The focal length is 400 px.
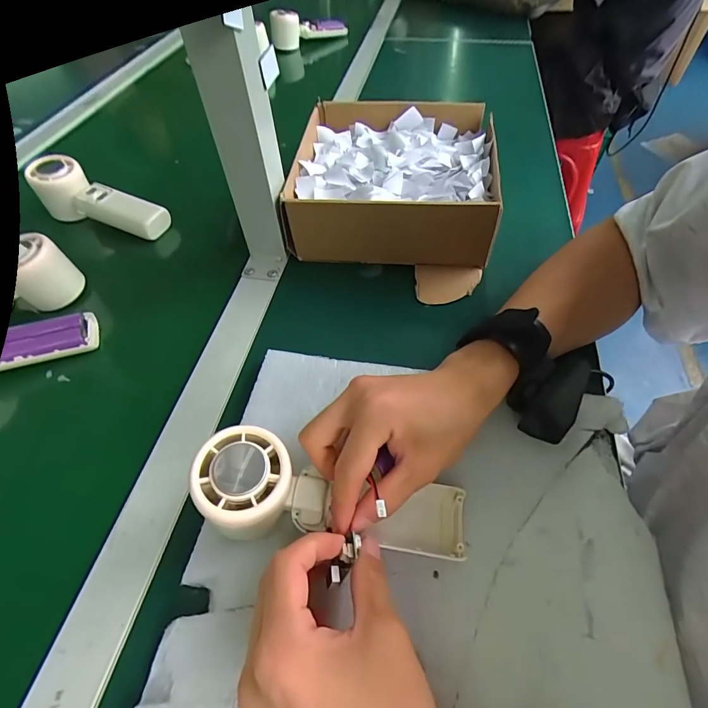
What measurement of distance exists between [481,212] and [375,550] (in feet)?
0.934

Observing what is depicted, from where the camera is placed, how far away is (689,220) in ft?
0.836

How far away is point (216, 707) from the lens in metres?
0.207

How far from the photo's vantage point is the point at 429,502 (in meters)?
0.256

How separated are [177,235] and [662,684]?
1.839 ft

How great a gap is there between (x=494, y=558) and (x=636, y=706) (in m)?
0.089

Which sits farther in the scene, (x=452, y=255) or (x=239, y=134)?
(x=452, y=255)

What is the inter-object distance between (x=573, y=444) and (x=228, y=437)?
0.238 metres

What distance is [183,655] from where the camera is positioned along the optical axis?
0.221m

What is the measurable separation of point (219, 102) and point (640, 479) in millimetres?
431

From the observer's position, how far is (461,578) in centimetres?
24.1

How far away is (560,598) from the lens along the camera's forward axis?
23.1cm

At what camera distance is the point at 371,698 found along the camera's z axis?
15.8cm

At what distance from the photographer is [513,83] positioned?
0.789 m

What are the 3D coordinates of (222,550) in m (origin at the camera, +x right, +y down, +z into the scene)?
(-0.082, 0.123, 0.249)

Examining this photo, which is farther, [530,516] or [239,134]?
[239,134]

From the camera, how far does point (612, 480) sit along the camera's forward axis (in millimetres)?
269

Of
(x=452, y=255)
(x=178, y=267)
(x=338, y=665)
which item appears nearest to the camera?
(x=338, y=665)

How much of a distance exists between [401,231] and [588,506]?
266 mm

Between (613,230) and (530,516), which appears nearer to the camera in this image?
(530,516)

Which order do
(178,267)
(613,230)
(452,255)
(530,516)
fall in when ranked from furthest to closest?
1. (178,267)
2. (452,255)
3. (613,230)
4. (530,516)

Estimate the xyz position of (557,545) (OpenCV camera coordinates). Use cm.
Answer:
(12.6, 11.9, 24.7)

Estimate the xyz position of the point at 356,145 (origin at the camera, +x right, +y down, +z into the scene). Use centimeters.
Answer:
(0.3, -24.1, 46.0)
